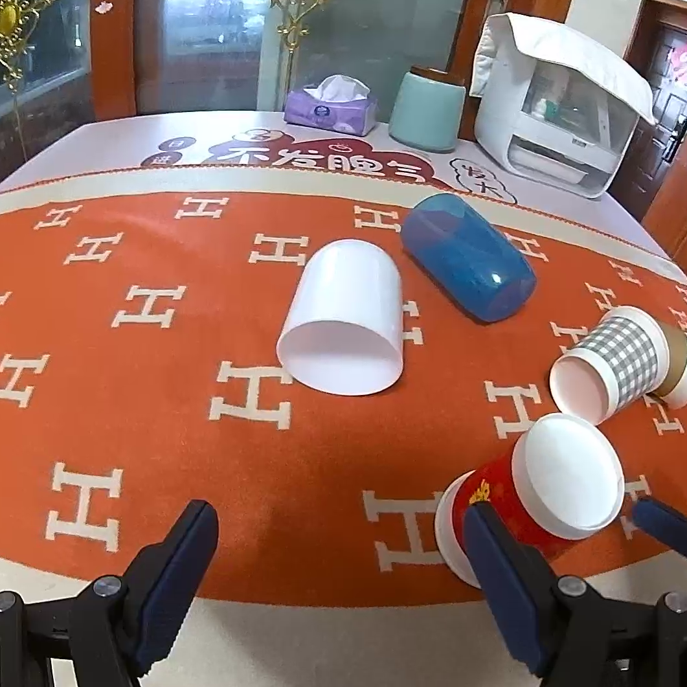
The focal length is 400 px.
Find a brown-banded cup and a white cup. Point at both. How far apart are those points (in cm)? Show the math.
Brown-banded cup: pixel (683, 366), depth: about 24.5 cm
White cup: pixel (345, 319), depth: about 20.1 cm
Offset in the image plane: about 28.7 cm
Depth offset = 24.5 - 20.1 = 4.4 cm
Straight-line distance = sqrt(offset in the image plane^2 + depth offset^2) = sqrt(28.7^2 + 4.4^2) = 29.0 cm
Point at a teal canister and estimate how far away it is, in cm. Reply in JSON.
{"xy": [427, 111], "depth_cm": 49.8}
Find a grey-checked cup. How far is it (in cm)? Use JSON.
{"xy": [608, 364], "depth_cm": 22.0}
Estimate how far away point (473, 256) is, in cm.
27.7
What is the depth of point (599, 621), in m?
0.061
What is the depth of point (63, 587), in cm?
14.8
